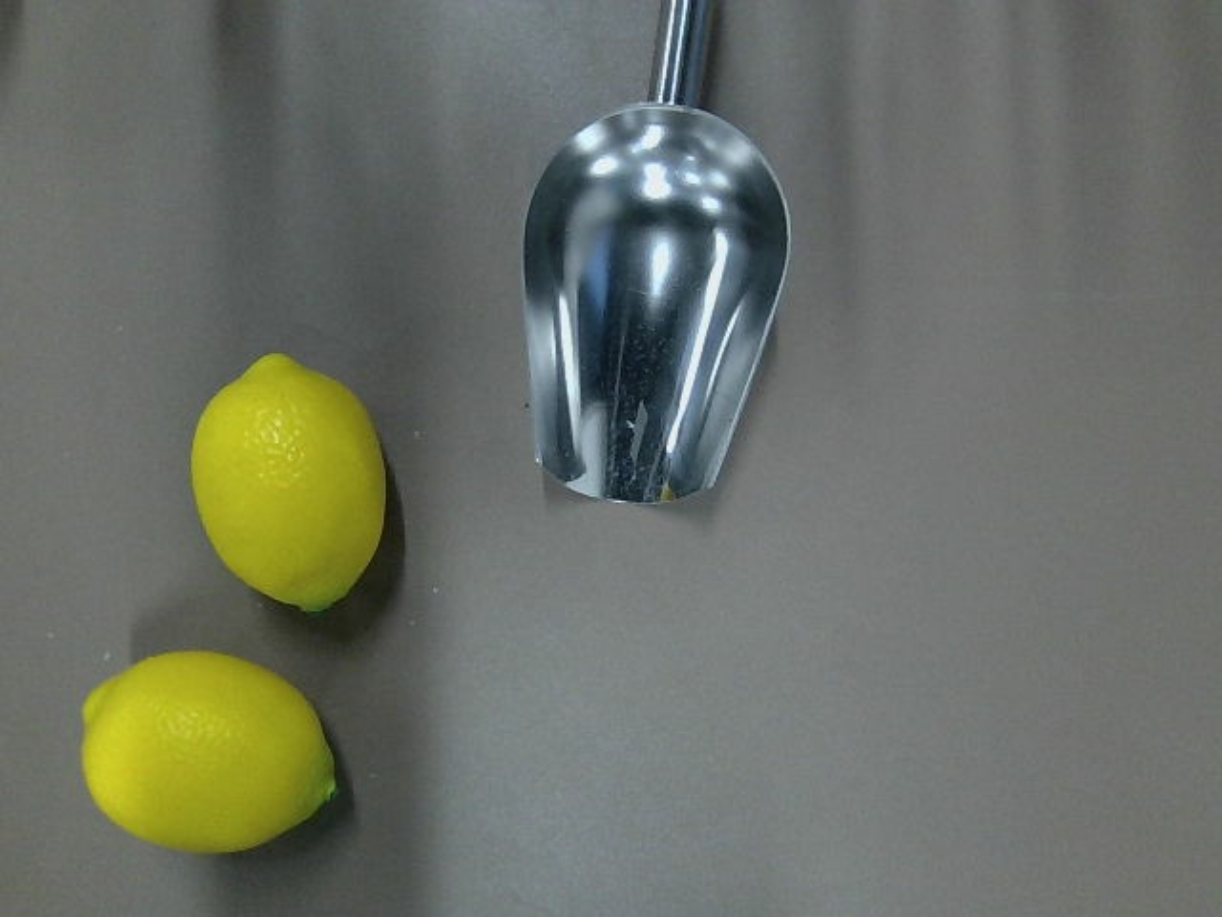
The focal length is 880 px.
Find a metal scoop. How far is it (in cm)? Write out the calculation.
Location: (655, 218)
Endpoints: (655, 48), (655, 501)
Apparent span = 501 − 48 = 453 px
Real span ≈ 17.0 cm
Distance from the camera = focal length × real span / apparent span = 880 × 17.0 / 453 = 33.0 cm
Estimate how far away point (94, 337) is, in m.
0.36
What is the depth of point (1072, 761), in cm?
37.3
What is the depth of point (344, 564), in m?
0.32
